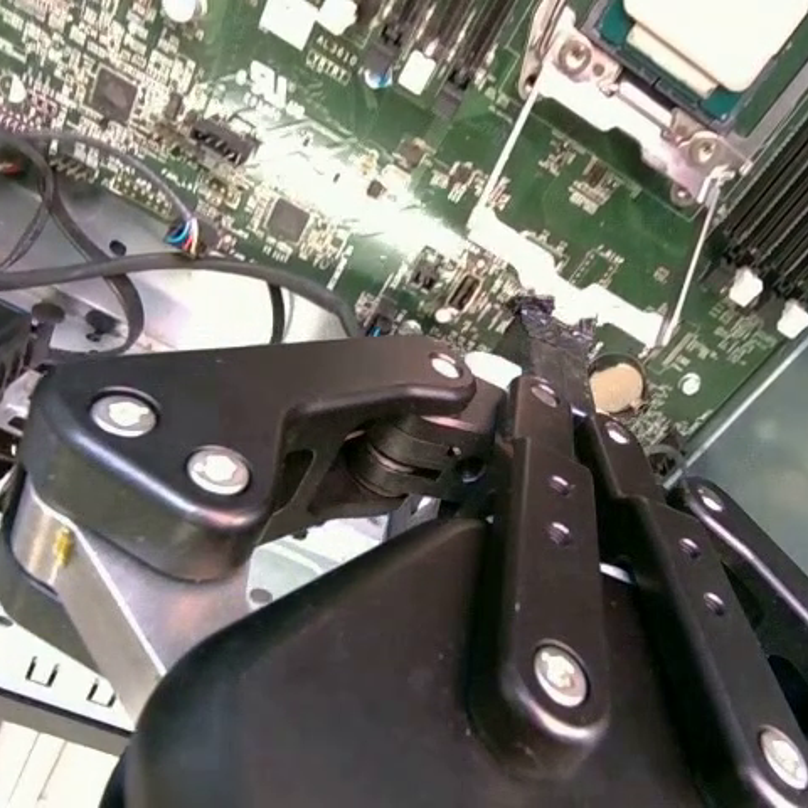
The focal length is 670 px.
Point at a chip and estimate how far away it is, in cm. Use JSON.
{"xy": [111, 93], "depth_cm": 19.2}
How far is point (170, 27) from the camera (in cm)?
18.3
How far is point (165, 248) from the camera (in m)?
0.23
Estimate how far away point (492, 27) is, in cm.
17.9
